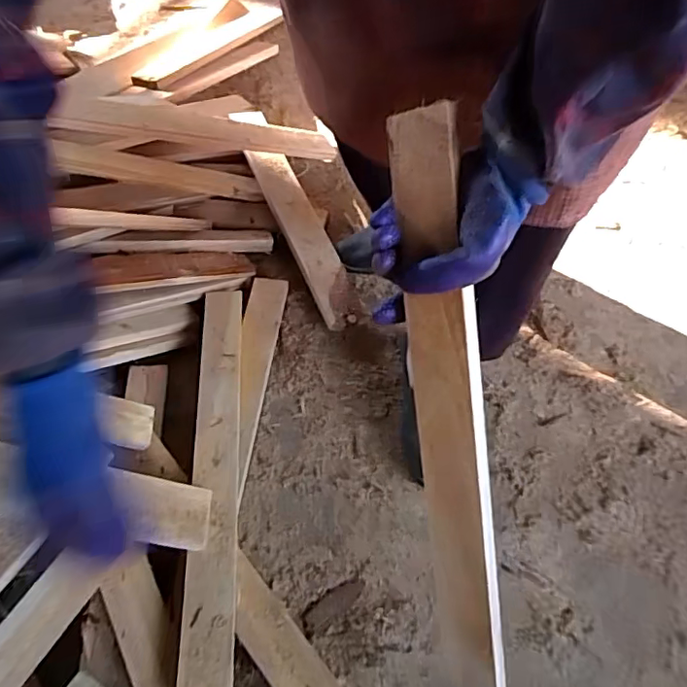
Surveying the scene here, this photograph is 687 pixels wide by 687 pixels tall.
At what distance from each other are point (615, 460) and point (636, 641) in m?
0.21

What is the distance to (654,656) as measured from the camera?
62.5 centimetres

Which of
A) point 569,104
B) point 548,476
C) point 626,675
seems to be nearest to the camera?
point 569,104

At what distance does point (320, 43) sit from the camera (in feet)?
1.58

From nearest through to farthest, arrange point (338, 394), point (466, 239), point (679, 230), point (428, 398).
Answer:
point (466, 239) < point (428, 398) < point (338, 394) < point (679, 230)

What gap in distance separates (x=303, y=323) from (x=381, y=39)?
471 mm

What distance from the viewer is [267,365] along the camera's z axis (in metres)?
0.81

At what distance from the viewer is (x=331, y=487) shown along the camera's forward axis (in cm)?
72.4

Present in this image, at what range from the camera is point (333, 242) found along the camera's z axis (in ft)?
3.08

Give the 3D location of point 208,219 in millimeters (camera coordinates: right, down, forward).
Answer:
(-245, -226, 977)

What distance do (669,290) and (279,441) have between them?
0.66 m

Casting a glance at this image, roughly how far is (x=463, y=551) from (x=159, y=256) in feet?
1.98

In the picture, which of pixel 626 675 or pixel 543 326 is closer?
pixel 626 675

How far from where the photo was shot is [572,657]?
623 mm

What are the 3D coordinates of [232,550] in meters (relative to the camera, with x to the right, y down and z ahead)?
(-0.127, 0.234, 0.633)

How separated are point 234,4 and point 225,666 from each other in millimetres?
1466

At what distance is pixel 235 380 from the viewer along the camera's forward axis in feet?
2.50

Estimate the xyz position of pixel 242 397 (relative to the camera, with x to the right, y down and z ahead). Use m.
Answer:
(-0.139, 0.074, 0.752)

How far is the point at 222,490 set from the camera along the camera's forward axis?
0.67m

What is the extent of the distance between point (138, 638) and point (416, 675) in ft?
0.99

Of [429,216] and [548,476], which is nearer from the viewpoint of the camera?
[429,216]

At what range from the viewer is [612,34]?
30.6 cm

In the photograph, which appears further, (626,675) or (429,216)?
(626,675)
